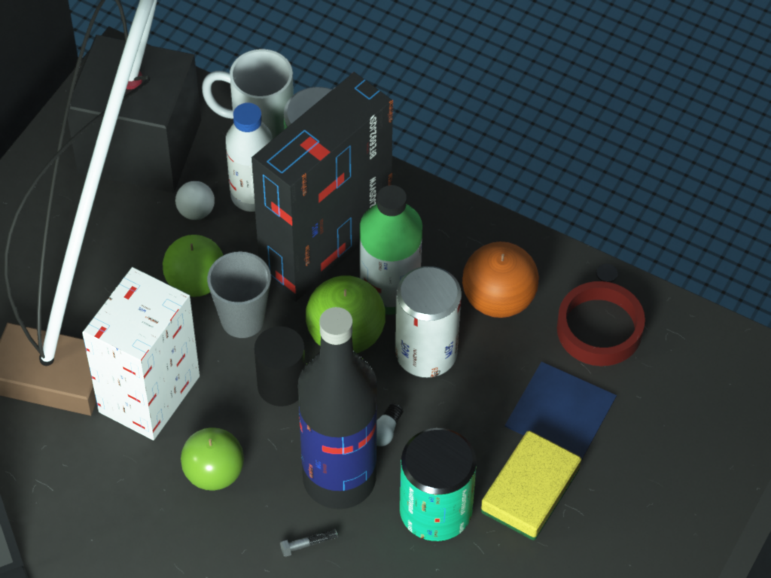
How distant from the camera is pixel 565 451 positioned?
2.267 metres

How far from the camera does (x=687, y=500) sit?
89.20 inches

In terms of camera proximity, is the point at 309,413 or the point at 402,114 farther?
the point at 402,114

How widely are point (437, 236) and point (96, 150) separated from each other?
420 millimetres

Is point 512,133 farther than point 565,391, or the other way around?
point 512,133

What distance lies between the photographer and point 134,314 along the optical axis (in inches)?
86.39

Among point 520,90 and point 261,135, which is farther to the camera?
point 520,90

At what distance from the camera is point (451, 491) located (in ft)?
7.052

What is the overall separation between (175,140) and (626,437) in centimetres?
58.9

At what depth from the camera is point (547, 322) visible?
2382 millimetres

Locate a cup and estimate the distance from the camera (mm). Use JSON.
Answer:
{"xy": [240, 292], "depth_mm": 2377}

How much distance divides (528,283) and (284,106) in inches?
13.42

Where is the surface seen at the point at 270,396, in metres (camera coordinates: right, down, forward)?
(-0.120, 0.112, 2.310)

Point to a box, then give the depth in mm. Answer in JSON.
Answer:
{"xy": [321, 184], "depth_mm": 2266}

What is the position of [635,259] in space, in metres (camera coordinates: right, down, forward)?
(0.396, -0.047, 3.507)

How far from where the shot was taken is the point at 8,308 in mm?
2387

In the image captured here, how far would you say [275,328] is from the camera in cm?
228.5

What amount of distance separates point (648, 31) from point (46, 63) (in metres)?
1.415

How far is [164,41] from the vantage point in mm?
3742
